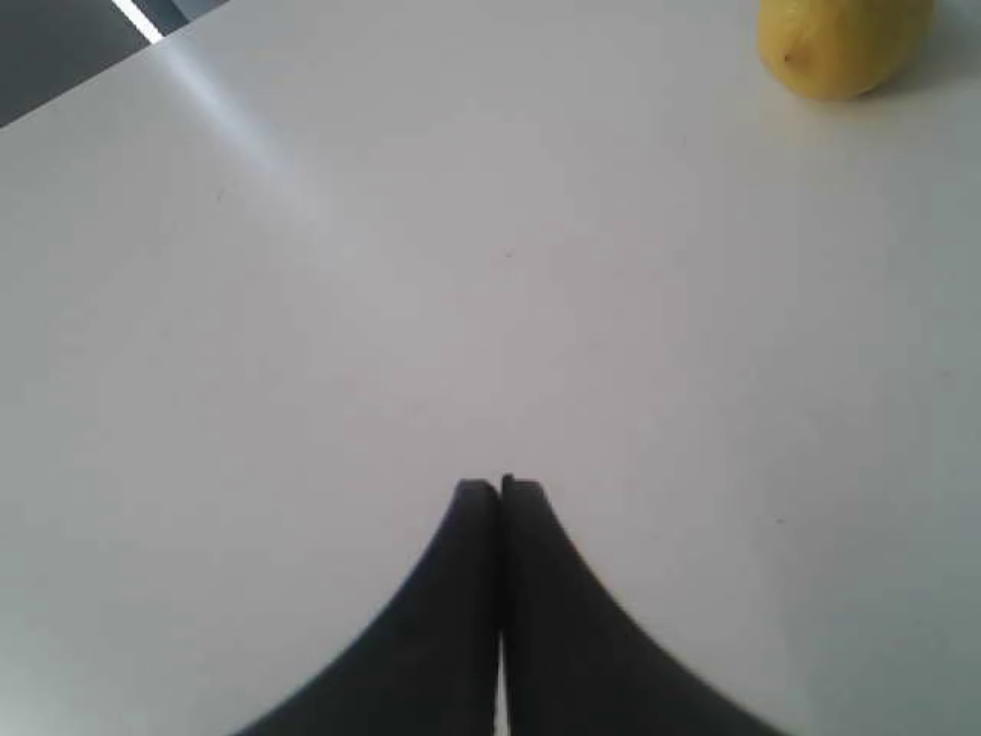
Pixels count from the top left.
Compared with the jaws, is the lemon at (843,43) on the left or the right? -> right
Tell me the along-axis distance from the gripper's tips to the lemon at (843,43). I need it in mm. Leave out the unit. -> 176
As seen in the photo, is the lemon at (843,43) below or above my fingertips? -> above
